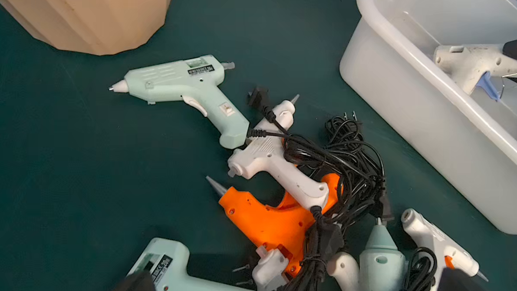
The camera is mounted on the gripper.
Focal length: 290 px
Q: What's the distance to the white hot melt glue gun at 469,62 from the camera position?
a) 1.569m b) 0.629m c) 0.399m d) 0.994m
A: c) 0.399m
Q: Estimate how far the white hot melt glue gun at 469,62 sits to the left or right of the gripper tips.
a) 0.234m to the right b) 0.234m to the left
A: a) 0.234m to the right
